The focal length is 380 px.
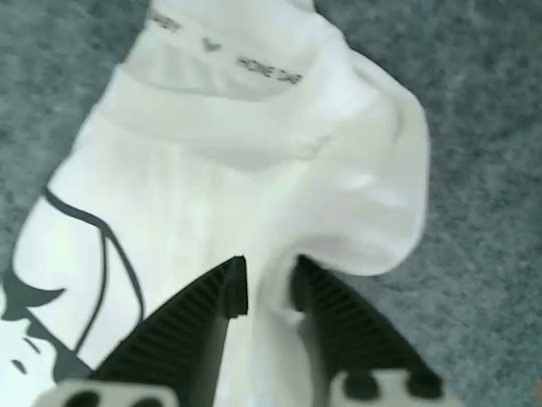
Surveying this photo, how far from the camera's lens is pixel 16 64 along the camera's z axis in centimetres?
15.6

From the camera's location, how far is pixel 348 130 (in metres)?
0.131

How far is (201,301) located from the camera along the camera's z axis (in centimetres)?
10.6

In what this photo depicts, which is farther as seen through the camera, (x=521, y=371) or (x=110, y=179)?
(x=521, y=371)

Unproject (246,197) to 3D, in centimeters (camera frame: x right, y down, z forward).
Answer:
(-0.8, -0.3, 14.1)

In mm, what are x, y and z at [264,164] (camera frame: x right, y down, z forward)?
(-2, -14, 137)

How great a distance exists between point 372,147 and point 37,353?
0.163 m

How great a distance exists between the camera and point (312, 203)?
0.134 metres

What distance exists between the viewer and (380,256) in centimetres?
14.0

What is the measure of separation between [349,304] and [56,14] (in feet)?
0.503

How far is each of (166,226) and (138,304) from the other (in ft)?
0.136

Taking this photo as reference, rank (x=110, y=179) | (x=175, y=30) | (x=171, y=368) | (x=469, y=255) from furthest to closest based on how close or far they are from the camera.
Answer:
(x=469, y=255)
(x=110, y=179)
(x=175, y=30)
(x=171, y=368)

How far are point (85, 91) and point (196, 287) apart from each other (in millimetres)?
100

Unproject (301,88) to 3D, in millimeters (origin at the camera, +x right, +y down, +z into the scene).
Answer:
(10, -38, 127)

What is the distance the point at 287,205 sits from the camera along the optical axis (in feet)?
0.447

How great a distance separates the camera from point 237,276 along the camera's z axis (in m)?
0.118

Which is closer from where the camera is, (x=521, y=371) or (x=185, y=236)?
(x=185, y=236)

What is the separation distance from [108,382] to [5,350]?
12.9cm

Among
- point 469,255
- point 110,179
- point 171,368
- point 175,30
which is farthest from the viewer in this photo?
point 469,255

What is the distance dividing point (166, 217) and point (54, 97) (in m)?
0.069

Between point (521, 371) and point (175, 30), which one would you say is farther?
point (521, 371)

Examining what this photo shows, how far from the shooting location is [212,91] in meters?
0.130

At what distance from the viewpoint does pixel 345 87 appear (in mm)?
128
